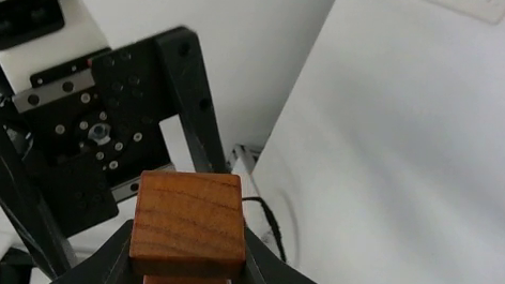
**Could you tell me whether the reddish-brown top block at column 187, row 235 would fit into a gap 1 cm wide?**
nope

